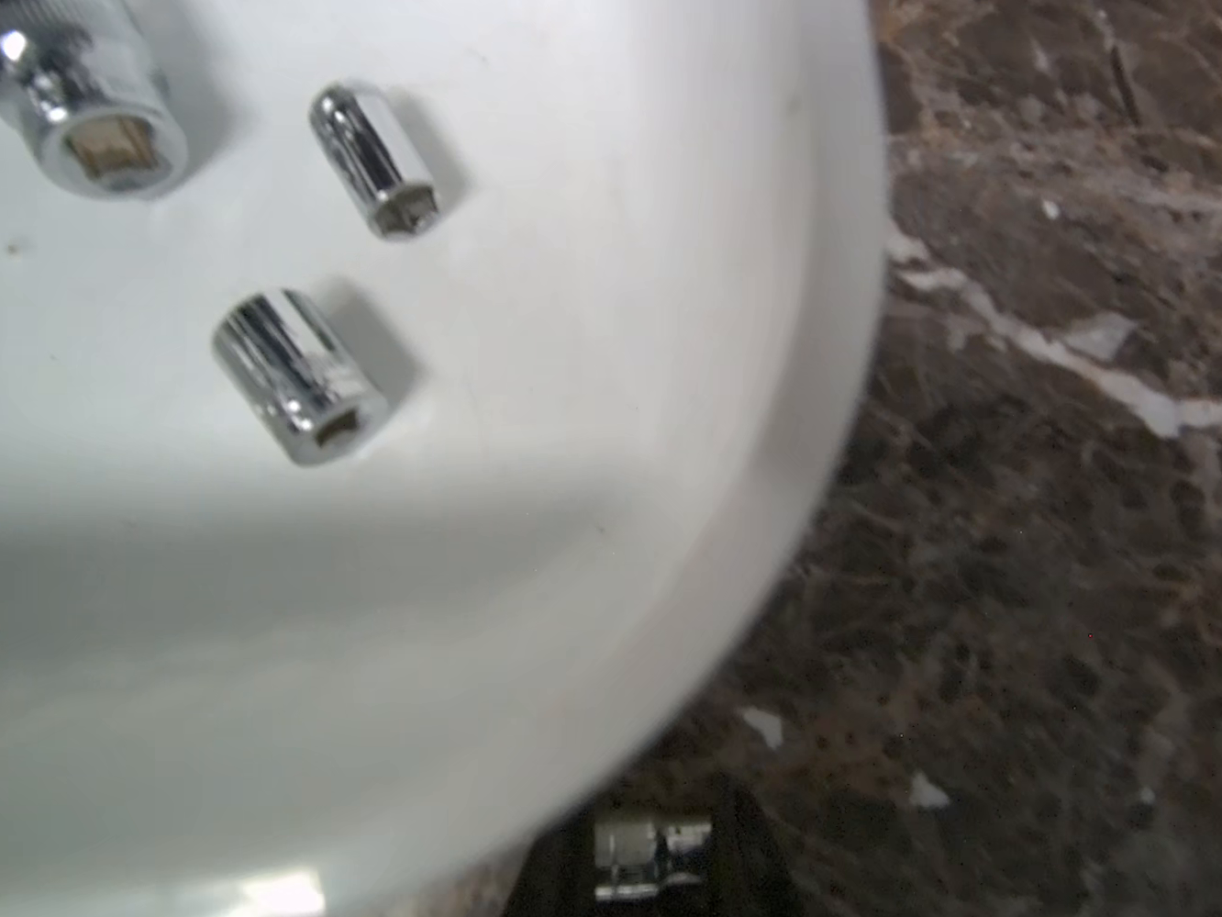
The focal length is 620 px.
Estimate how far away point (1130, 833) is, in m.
0.10
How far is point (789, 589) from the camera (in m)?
0.11
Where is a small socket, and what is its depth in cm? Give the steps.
Location: (363, 138)
Opposite edges: (342, 179), (409, 139)
Size in pixels = sqrt((409 - 342)**2 + (179 - 139)**2) = 78 px
Physical size ~ 1.3 cm
Distance from the camera = focal length * physical size / size in pixels = 620 * 1.3 / 78 = 10.3 cm
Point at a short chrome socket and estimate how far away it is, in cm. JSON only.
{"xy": [58, 53], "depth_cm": 9.3}
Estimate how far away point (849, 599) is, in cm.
10.8
